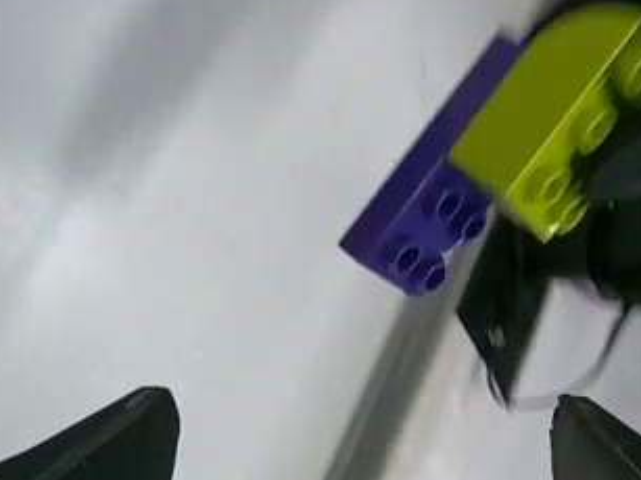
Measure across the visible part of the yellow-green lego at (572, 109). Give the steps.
Actual size ≈ 2.6 cm
Edges: (514, 65), (605, 134)
Apparent size = √((605 - 514)² + (134 - 65)²) = 114 px
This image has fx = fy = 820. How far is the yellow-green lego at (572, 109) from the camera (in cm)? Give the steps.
Depth = focal length · actual size / apparent size = 820 · 2.6 / 114 = 18.7 cm
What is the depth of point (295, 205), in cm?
40.3
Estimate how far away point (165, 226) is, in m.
0.34
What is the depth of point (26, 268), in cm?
28.5
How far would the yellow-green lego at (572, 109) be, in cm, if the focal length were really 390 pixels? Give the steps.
Depth = focal length · actual size / apparent size = 390 · 2.6 / 114 = 8.9 cm
